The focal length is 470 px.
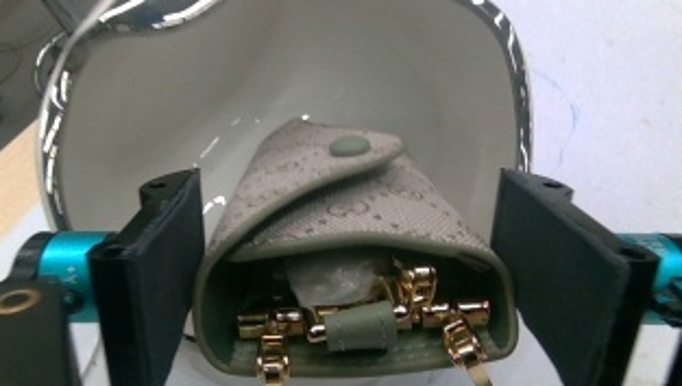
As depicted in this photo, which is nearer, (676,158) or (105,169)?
(105,169)

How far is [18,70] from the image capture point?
4.134ft

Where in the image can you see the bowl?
(282, 57)

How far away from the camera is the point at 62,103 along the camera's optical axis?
0.109 m

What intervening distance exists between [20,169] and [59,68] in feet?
0.605

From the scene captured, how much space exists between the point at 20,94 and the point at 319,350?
1448mm

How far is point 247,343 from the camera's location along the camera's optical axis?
8.0 cm

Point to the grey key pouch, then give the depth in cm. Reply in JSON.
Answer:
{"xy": [358, 254], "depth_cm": 7.9}

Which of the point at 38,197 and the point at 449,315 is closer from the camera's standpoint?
the point at 449,315

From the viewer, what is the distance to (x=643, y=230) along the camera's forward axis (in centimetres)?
19.2

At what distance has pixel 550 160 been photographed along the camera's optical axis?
214 mm

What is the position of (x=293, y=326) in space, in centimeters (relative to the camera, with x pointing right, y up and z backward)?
(-0.8, -2.2, -7.7)

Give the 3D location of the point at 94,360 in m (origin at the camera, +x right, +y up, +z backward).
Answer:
(-0.093, -0.063, -0.170)

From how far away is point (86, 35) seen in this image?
10.9 cm

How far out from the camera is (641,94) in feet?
0.747

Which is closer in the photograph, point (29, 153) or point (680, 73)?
point (680, 73)

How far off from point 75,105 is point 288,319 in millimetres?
78

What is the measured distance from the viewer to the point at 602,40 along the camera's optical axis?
0.248 meters

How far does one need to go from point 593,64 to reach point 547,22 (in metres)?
0.036
